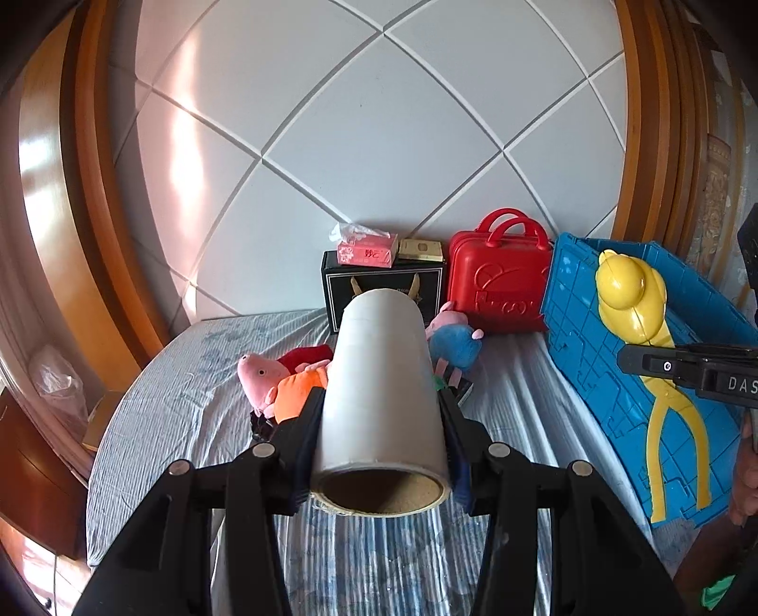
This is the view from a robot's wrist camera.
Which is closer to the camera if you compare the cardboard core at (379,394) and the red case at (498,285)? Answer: It looks like the cardboard core is nearer.
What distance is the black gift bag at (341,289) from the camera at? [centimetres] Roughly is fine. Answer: That's 65 centimetres.
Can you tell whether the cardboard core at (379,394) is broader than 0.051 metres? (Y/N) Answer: N.
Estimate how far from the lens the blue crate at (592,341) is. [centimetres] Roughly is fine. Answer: It's roughly 41 centimetres from the lens.
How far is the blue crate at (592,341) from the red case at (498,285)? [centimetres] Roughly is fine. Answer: ~25 centimetres
